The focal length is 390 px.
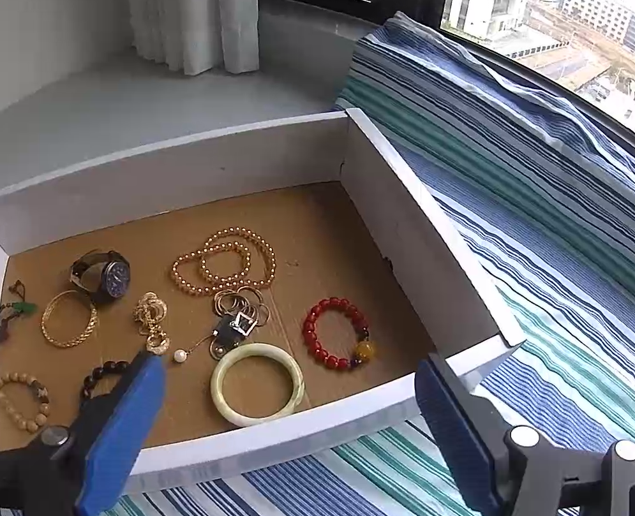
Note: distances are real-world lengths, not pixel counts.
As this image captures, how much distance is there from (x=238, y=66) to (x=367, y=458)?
649 millimetres

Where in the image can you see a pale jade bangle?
[258, 384]

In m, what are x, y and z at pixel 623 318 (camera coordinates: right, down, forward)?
(0.380, 0.077, 0.374)

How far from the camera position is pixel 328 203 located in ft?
1.47

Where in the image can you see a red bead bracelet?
(335, 332)

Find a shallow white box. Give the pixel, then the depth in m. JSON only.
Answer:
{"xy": [180, 170], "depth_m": 0.386}

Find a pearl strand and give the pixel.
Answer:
(226, 261)

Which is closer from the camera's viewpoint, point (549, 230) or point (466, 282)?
point (466, 282)

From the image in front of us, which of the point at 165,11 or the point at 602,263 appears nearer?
the point at 602,263

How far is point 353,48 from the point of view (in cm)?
54.7

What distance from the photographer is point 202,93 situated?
608 mm

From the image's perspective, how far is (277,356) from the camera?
0.32 m

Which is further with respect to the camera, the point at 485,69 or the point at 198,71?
the point at 198,71

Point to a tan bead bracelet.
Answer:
(19, 400)

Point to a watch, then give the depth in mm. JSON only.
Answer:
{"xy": [102, 275], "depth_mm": 323}

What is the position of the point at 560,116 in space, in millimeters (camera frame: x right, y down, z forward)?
(306, -173, 399)

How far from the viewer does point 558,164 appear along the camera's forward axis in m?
0.41

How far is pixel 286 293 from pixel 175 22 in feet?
1.79

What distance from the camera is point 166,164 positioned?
37.3 cm

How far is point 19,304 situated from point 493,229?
549 mm

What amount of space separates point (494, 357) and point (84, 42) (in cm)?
94.0

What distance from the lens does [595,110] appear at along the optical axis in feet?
1.46

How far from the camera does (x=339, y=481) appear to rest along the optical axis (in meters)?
0.27
